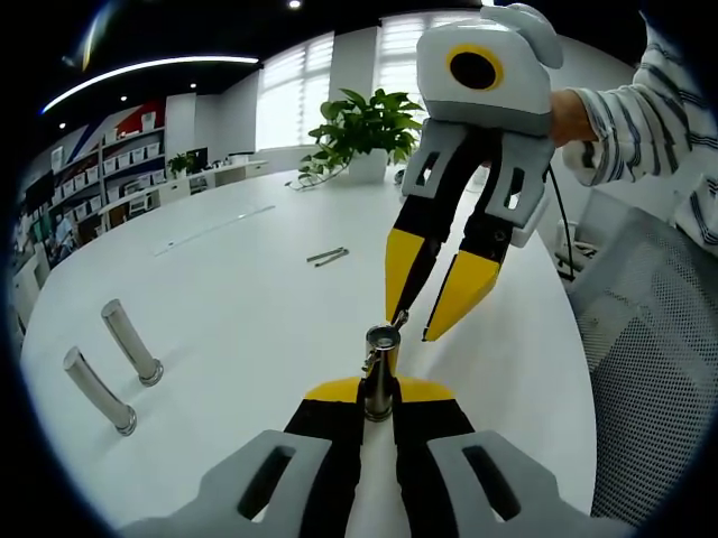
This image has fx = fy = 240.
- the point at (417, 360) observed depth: 155 millimetres
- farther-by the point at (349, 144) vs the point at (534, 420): 580 millimetres
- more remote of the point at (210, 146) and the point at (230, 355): the point at (210, 146)
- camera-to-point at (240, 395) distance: 116 millimetres
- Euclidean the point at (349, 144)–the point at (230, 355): 723 millimetres
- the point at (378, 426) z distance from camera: 111 millimetres
